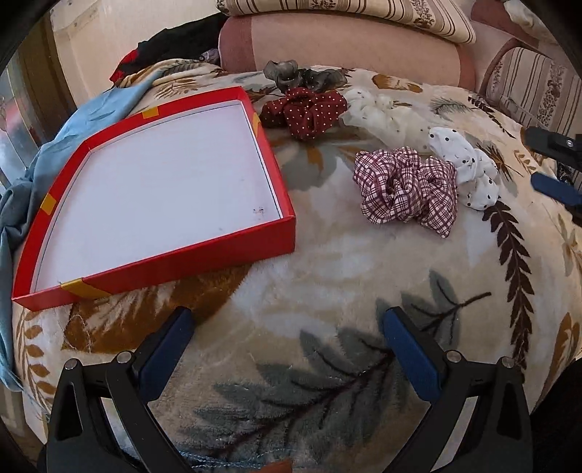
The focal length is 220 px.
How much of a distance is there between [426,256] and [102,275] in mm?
194

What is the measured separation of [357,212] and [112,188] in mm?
229

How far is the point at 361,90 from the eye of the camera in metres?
0.214

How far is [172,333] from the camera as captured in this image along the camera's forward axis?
8.3 cm

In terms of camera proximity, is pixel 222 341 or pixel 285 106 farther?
pixel 285 106

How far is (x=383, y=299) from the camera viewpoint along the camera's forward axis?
0.112 meters

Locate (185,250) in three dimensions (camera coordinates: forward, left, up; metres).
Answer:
(0.097, 0.049, -0.003)

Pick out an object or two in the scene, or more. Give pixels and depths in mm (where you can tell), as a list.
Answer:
- shallow red box (287, 233): 112 mm
- blue cloth (22, 196)
- pink bolster (345, 40)

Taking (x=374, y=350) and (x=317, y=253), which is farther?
(x=317, y=253)

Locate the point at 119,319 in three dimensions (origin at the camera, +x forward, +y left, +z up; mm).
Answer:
(102, 105, -47)

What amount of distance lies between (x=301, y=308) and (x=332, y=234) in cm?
5.2

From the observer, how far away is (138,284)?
0.109 meters

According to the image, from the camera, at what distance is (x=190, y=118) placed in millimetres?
244

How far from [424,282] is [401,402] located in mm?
71

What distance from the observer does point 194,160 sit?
0.598ft

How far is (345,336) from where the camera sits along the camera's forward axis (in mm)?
102

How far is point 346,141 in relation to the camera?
20.7cm

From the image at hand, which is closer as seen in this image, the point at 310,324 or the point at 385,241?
the point at 310,324
